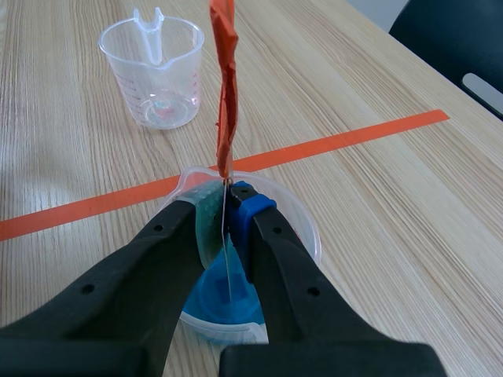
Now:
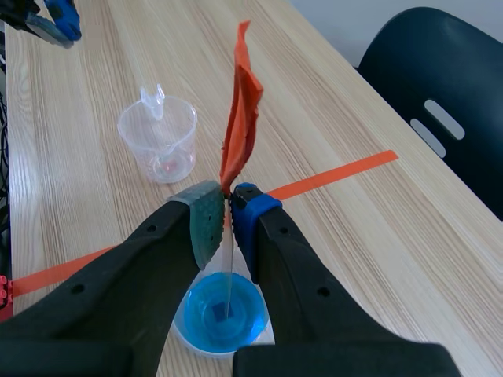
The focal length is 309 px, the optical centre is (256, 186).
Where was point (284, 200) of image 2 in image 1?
[312, 157]
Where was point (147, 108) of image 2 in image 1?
[141, 31]
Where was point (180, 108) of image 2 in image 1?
[183, 34]
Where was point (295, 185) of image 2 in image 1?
[325, 141]
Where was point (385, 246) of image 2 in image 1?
[449, 215]
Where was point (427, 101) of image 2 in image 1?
[467, 75]
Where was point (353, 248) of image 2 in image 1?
[406, 216]
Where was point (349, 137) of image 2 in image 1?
[387, 94]
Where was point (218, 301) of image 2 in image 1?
[222, 276]
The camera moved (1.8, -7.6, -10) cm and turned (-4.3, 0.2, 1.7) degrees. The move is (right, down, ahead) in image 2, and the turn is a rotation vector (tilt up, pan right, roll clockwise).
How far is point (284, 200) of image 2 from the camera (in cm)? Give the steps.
Match in image 1: (312, 157)
Lens distortion: small
With the camera's turn undone = (312, 157) rotated by (4.3, -0.2, -1.7) degrees = (310, 132)
Shift in y = 132 - 200 = -68 px
Pixels from centre = 132 - 186 = -54 px
Depth = (focal length · move down - pixels from centre · move ahead) / shift = (309 · (-7.6) - (-54) · (-10)) / (-68) = (-2348.4 - 540) / (-68) = -2888.4 / (-68) = 42.5 cm
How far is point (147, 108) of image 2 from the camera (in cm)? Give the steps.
Match in image 1: (141, 31)
Lens distortion: small
With the camera's turn undone = (141, 31) rotated by (4.3, -0.2, -1.7) degrees = (130, 4)
Shift in y = 4 - 108 = -104 px
Pixels from centre = 4 - 186 = -182 px
Depth = (focal length · move down - pixels from centre · move ahead) / shift = (309 · (-7.6) - (-182) · (-10)) / (-104) = (-2348.4 - 1820) / (-104) = -4168.4 / (-104) = 40.1 cm
